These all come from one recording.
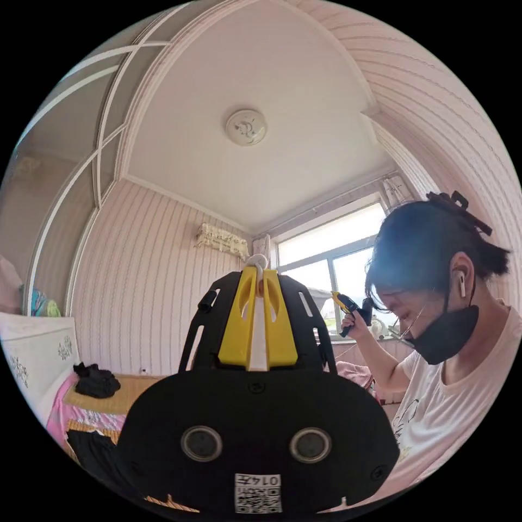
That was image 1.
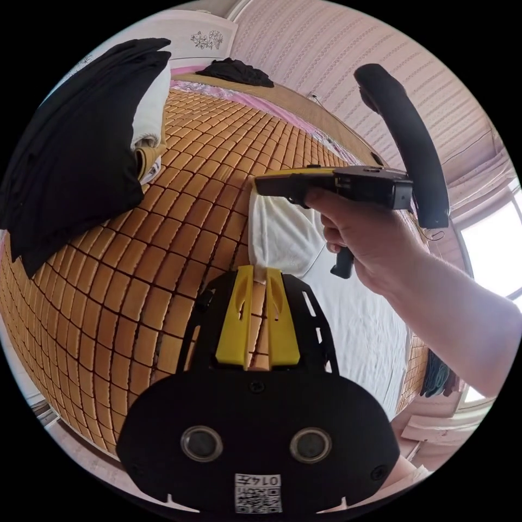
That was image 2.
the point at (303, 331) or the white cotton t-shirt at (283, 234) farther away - the white cotton t-shirt at (283, 234)
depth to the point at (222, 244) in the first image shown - 9 feet
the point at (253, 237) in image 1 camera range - 11 feet
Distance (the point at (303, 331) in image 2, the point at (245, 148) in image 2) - 1 foot
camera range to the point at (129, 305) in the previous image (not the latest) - 5 feet
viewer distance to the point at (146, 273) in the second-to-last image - 6 feet
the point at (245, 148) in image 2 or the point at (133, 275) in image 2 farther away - the point at (245, 148) in image 2
